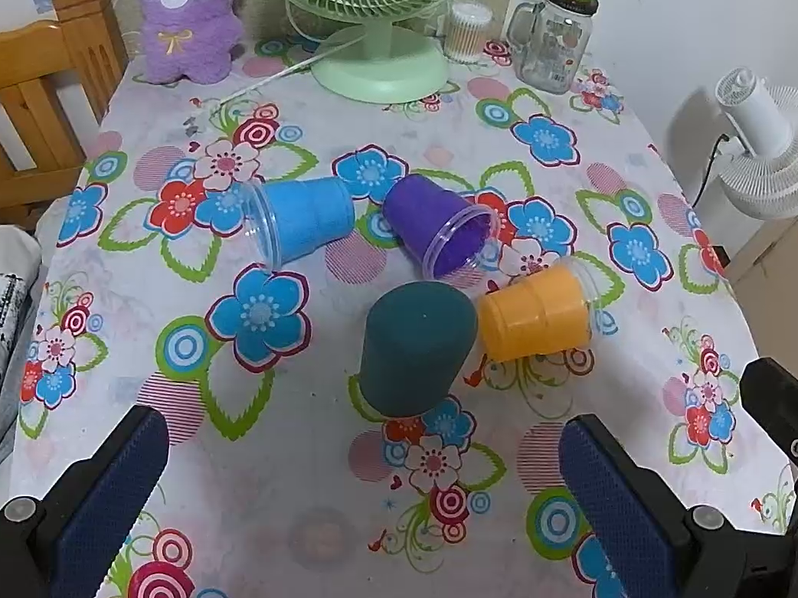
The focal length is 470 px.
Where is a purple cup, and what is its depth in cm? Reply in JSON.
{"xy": [439, 226], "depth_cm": 34.8}
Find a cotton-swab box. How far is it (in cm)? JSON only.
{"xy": [468, 31], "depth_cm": 54.8}
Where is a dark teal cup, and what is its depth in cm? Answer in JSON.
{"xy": [416, 347], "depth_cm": 25.1}
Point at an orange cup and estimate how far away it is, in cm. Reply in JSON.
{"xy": [537, 314], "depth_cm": 32.0}
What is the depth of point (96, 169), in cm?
46.2
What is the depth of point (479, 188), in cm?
46.2
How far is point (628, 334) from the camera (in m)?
0.375
